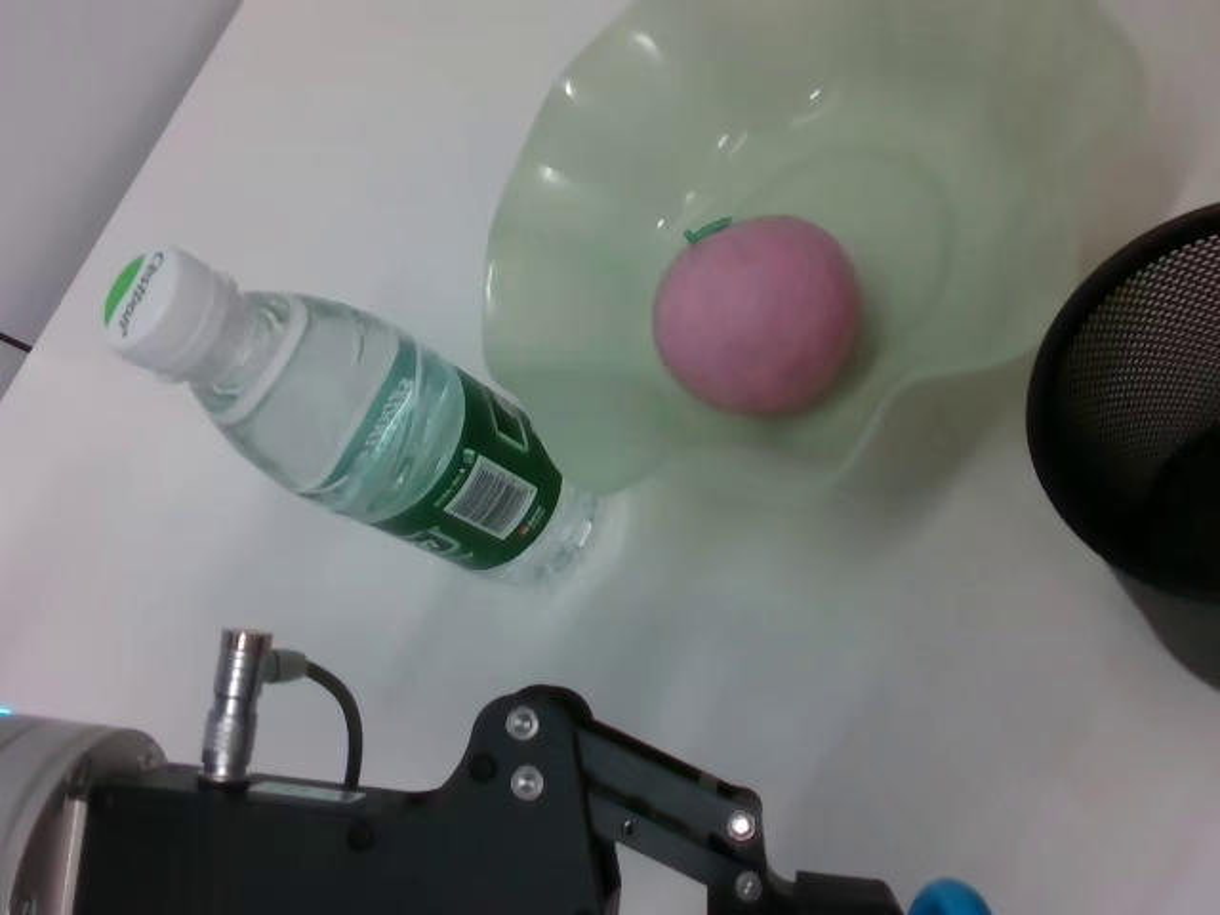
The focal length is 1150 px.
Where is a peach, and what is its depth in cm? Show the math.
Location: (755, 309)
Edge pixels: (654, 317), (862, 317)
Span in pixels = 862 − 654 = 208 px
Real span ≈ 6.5 cm
Depth = focal length × real span ÷ span in pixels = 1150 × 6.5 ÷ 208 = 35.9 cm
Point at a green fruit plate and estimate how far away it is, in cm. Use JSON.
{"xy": [915, 115], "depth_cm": 39.9}
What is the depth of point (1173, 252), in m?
0.238
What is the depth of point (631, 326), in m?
0.425
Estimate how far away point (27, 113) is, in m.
0.671
